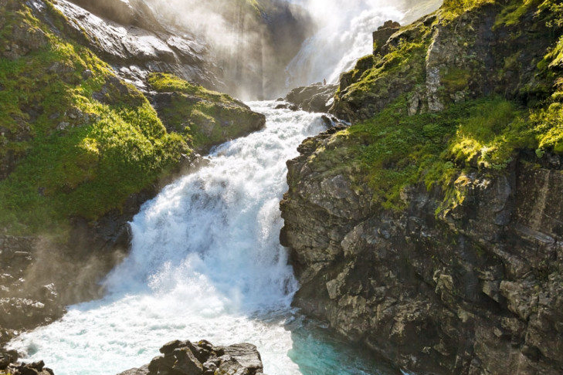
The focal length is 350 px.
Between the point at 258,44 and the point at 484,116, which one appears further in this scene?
the point at 258,44

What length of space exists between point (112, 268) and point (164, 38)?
3680cm

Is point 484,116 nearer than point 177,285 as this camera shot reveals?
Yes

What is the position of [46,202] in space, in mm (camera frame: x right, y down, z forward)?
(-15954, 1019, 23199)

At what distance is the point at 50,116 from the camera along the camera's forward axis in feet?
85.4

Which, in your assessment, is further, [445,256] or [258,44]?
[258,44]

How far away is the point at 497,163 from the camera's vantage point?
44.1 ft

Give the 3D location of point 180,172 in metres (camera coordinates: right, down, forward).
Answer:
(-8.84, -1.32, 30.15)

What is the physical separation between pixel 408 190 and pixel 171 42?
144ft

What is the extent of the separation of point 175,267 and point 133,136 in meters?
12.3

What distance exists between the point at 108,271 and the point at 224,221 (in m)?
8.44

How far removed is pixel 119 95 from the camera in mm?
31608

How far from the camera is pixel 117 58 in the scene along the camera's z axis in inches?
1485

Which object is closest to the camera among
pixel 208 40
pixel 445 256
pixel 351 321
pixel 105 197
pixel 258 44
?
pixel 445 256

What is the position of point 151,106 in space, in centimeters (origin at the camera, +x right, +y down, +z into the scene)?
(-1325, -831, 3510)

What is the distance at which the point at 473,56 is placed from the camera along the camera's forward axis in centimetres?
1909

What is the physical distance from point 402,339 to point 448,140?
951 cm

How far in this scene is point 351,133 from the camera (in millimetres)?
20980

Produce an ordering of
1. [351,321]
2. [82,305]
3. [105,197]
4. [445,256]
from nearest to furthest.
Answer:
1. [445,256]
2. [351,321]
3. [82,305]
4. [105,197]

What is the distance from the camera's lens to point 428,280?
1495 centimetres

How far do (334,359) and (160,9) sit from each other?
2133 inches

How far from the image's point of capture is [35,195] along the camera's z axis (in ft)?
75.6

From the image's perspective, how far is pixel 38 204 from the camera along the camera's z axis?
22.8 metres
